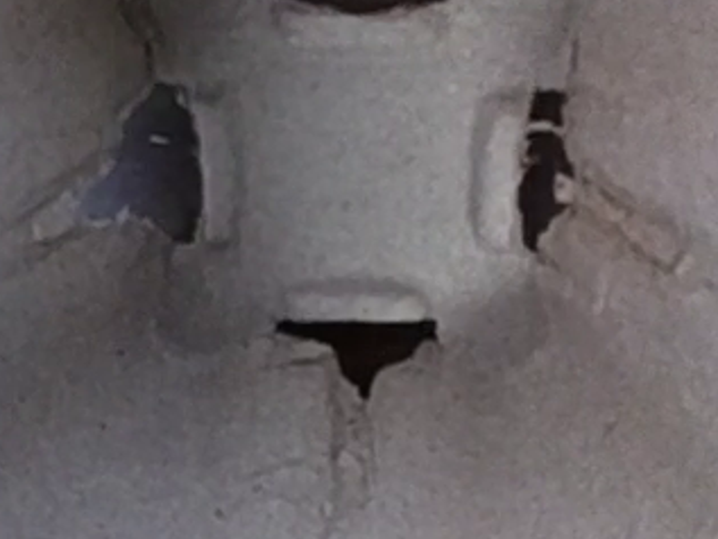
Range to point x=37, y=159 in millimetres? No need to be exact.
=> 73 millimetres
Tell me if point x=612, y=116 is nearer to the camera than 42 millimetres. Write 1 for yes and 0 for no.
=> 0
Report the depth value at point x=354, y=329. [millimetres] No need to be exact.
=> 99 millimetres
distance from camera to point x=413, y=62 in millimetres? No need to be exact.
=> 86 millimetres
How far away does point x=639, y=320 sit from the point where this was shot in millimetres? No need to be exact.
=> 74 millimetres
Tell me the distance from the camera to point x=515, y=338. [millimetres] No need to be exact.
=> 91 millimetres
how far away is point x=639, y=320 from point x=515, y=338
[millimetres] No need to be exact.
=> 20 millimetres
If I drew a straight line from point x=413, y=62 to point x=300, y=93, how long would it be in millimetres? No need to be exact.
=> 14 millimetres
